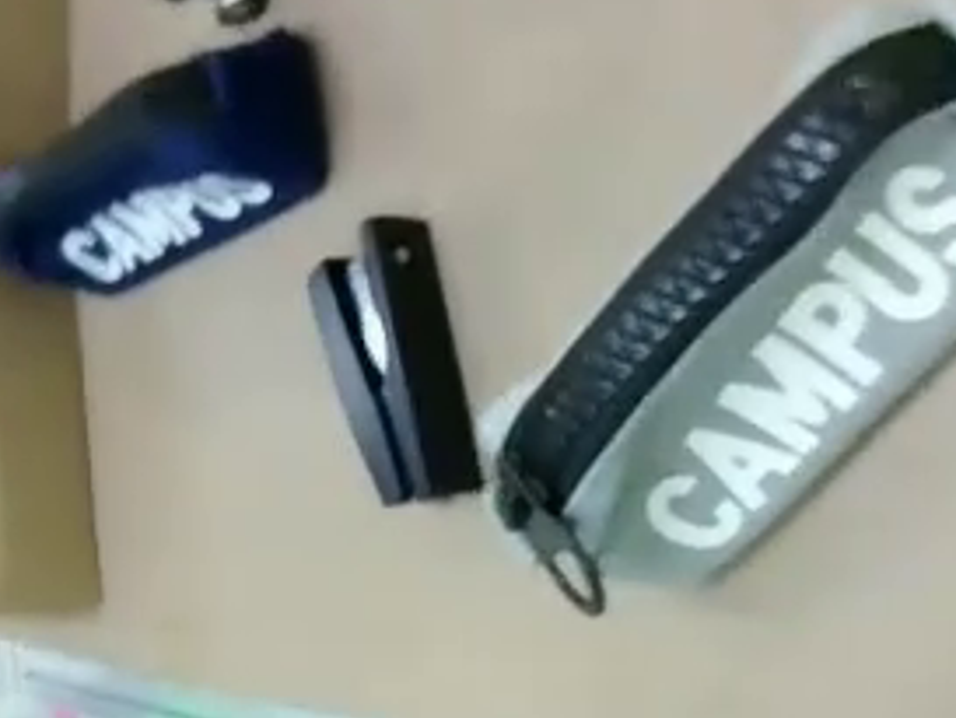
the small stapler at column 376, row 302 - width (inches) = 2.0
